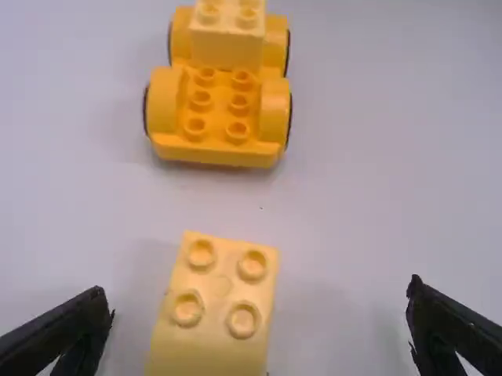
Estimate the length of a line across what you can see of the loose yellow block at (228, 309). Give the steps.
Actual size: about 3.1 cm
Edges: (162, 302), (271, 315)
Size in pixels = sqrt((271 - 162)^2 + (315 - 302)^2) = 110 px
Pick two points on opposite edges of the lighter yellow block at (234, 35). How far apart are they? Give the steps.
Actual size: about 3.2 cm
Edges: (190, 35), (265, 35)
Size in pixels = 265 - 190 = 75 px
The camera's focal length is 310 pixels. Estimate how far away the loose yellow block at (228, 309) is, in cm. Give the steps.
Depth = focal length * actual size / size in pixels = 310 * 3.1 / 110 = 8.7 cm
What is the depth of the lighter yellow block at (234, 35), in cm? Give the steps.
Depth = focal length * actual size / size in pixels = 310 * 3.2 / 75 = 13.2 cm
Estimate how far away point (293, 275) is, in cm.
11.8
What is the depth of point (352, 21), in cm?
21.8
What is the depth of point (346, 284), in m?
0.118
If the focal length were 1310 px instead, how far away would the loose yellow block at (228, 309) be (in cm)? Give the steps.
Depth = focal length * actual size / size in pixels = 1310 * 3.1 / 110 = 36.9 cm
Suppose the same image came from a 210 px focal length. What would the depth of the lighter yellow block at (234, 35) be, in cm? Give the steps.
Depth = focal length * actual size / size in pixels = 210 * 3.2 / 75 = 9.0 cm
